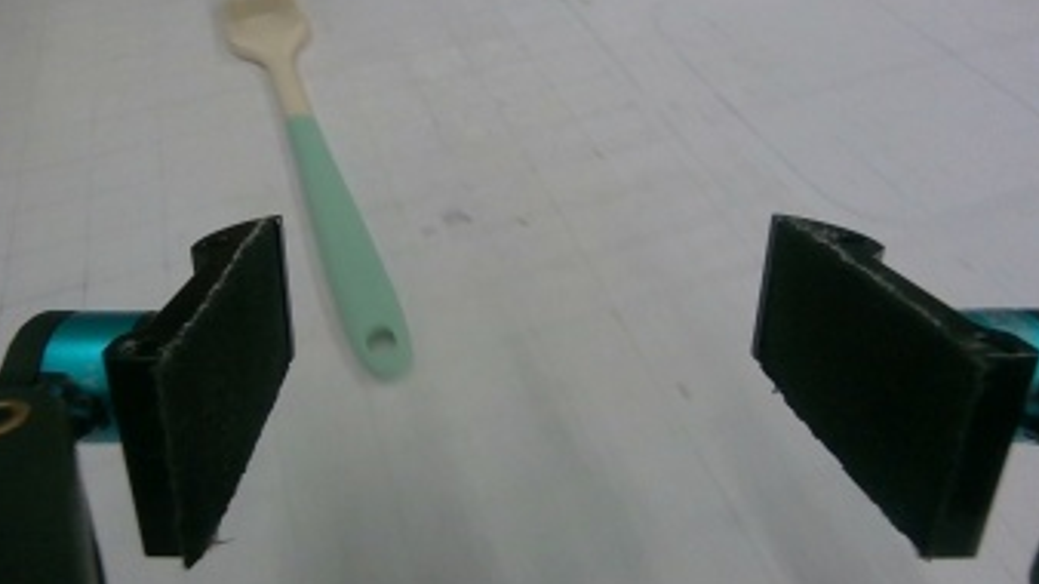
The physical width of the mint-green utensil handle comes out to 1.6 centimeters.
